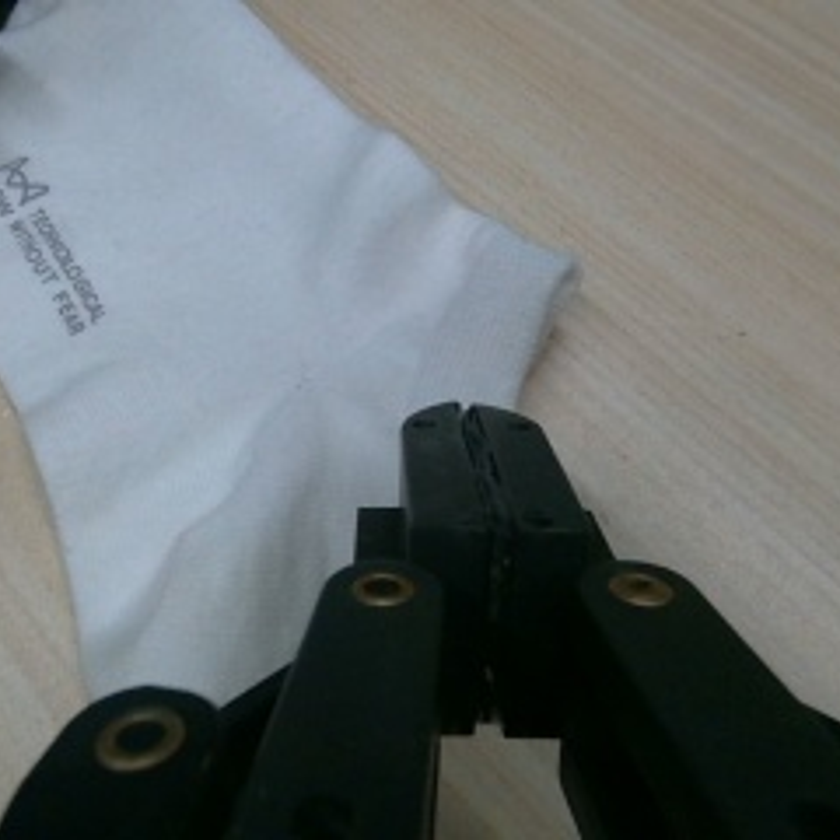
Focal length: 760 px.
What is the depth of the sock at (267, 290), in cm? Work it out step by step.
Real span ≈ 8.5 cm
Opposite edges: (10, 397), (466, 209)
Span in the image = √((466 − 10)² + (397 − 209)²) = 493 px
Depth = focal length × real span / span in the image = 760 × 8.5 / 493 = 13.1 cm
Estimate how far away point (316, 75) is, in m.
0.153
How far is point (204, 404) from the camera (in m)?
0.124
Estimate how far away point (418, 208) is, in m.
0.135
